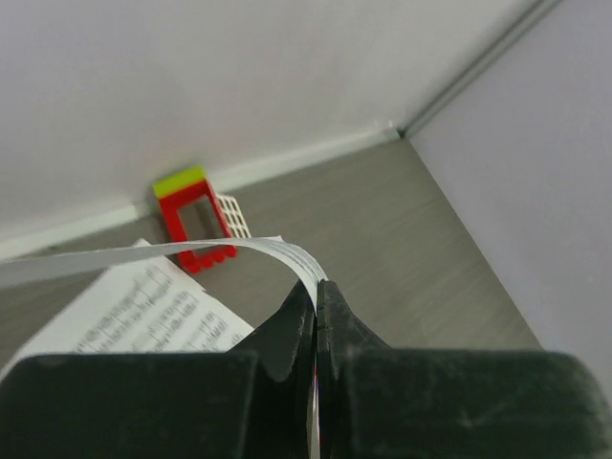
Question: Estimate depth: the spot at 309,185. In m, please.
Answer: 0.66

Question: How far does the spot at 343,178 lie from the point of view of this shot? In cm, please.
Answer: 70

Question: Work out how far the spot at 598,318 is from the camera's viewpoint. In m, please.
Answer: 0.69

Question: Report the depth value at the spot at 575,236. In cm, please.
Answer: 68

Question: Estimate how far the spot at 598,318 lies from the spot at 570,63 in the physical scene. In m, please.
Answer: 0.43

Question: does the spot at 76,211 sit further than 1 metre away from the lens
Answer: no

